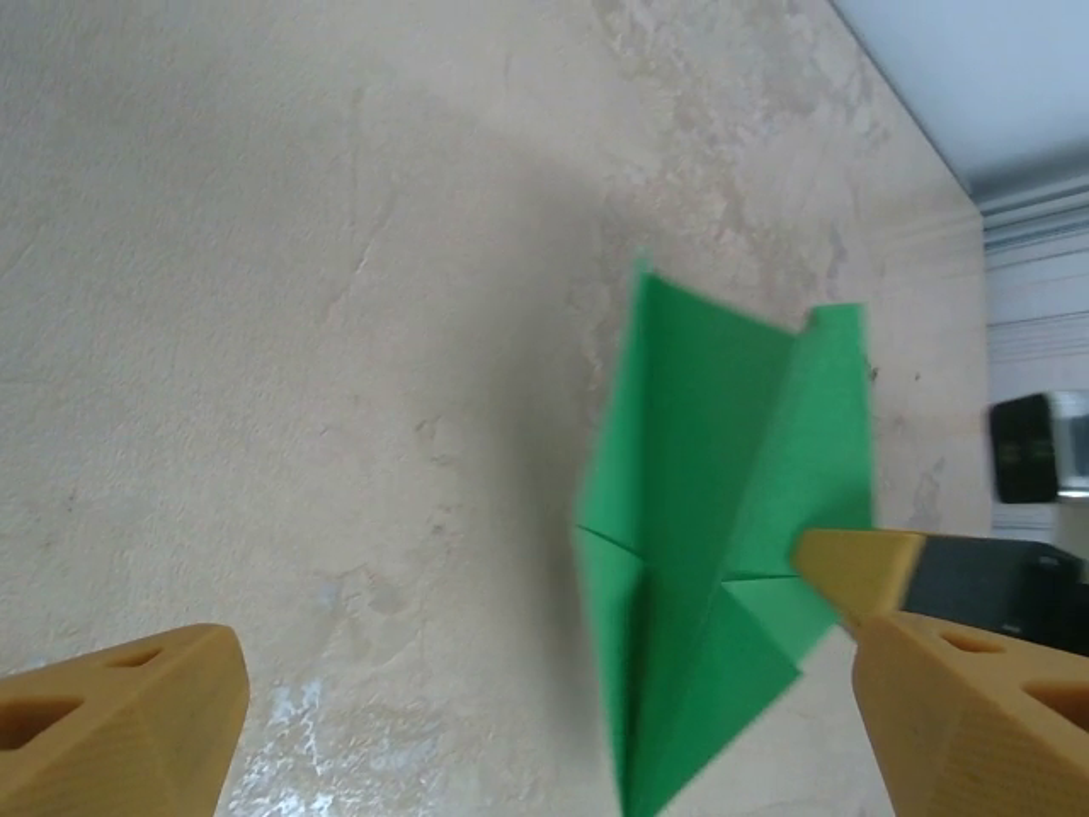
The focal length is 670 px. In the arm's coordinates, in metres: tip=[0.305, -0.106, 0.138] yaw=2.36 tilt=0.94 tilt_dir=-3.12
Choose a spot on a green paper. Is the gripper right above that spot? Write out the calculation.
Green paper: pixel (735, 438)
Spot straight below the gripper: (234, 579)
Gap right in the picture ≈ 0.127 m
Gap up in the picture ≈ 0.045 m
Picture right, in the arm's axes = (cos(yaw), sin(yaw)) = (cos(2.36), sin(2.36)) = (-0.710, 0.704)
Picture up, in the arm's axes = (-sin(yaw), cos(yaw)) = (-0.704, -0.710)
Move = gap right * picture right + gap up * picture up = 0.127 * (-0.710, 0.704) + 0.045 * (-0.704, -0.710) = (-0.122, 0.057) m
Goal = tip + move = (0.305, -0.106) + (-0.122, 0.057) = (0.183, -0.049) m
Distance to move = sqrt((-0.122)^2 + 0.057^2) = 0.135 m
Lined up (within 0.02 m)? 0.135 >= 0.02, so no
